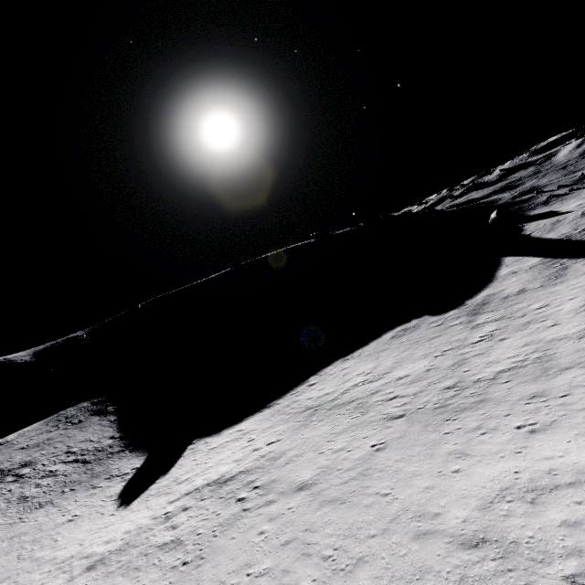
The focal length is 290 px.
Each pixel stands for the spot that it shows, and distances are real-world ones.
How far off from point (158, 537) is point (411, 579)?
14.6 meters

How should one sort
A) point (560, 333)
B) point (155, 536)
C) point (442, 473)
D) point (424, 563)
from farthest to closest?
point (560, 333)
point (155, 536)
point (442, 473)
point (424, 563)

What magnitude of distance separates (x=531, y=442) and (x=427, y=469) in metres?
4.00

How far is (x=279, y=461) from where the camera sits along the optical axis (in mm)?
18531

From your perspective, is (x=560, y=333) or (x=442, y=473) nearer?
(x=442, y=473)

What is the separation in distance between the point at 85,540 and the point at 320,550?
18.8 m

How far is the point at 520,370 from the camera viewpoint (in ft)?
54.2

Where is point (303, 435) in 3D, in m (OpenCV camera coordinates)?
(0.74, 10.09, 20.62)

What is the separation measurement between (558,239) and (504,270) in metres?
7.83

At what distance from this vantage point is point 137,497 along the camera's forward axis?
2330 cm

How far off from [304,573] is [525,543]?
677 cm

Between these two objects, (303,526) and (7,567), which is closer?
(303,526)

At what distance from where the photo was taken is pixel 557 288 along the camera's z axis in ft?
88.0

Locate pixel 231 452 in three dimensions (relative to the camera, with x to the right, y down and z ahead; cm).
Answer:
(-505, 1325, 2430)

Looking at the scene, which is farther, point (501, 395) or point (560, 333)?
point (560, 333)

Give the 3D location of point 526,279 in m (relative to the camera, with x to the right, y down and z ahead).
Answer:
(26.05, -1.48, 32.62)

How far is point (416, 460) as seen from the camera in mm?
12953

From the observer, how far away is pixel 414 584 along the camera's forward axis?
816 cm

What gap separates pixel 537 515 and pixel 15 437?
61.9 meters

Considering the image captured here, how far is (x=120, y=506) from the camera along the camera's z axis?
74.7 ft

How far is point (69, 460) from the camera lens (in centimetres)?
3356

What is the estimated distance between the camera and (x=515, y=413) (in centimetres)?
1321

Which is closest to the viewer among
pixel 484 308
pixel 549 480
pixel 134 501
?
pixel 549 480
